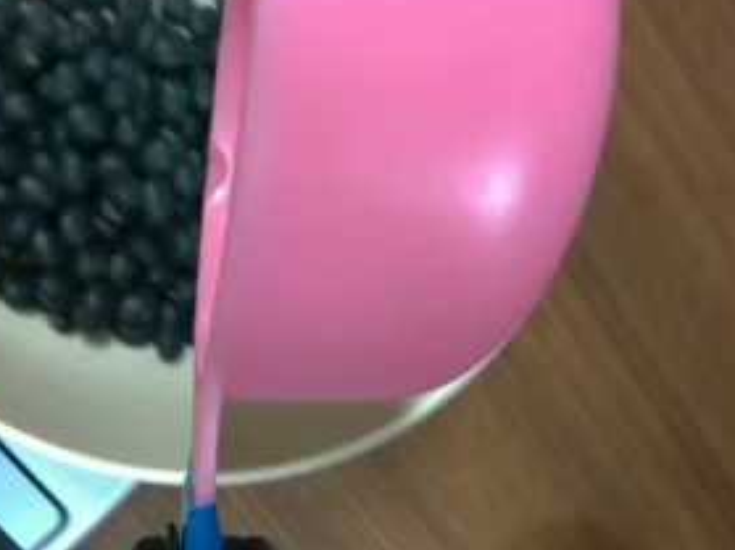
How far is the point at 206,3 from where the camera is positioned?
210 mm

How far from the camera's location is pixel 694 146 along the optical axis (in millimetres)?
357

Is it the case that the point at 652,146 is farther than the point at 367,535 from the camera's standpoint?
Yes

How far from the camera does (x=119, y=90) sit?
0.634 feet

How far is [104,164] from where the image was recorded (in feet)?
0.637

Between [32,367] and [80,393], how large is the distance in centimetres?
1.2

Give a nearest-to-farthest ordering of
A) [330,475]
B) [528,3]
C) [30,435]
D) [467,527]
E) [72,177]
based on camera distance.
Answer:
[528,3]
[30,435]
[72,177]
[330,475]
[467,527]

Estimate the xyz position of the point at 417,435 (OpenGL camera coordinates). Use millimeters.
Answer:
(15, -54, -296)

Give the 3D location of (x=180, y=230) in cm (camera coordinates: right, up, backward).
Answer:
(-4.5, 1.1, -20.0)

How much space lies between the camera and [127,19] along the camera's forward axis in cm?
19.7

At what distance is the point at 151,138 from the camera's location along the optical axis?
0.200m

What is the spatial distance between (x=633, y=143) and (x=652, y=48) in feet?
0.123

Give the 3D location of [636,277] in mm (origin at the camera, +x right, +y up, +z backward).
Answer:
(98, -1, -343)

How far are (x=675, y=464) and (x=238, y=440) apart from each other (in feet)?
0.790

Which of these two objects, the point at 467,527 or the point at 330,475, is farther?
the point at 467,527

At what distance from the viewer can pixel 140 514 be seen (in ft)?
0.812

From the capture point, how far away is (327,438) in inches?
6.52

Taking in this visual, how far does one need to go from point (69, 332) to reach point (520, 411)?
7.00 inches

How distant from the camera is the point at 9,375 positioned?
15.6cm

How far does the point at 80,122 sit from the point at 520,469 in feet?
0.666

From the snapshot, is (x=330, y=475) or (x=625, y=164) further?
(x=625, y=164)

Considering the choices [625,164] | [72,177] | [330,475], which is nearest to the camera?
[72,177]

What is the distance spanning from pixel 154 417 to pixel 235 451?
21mm
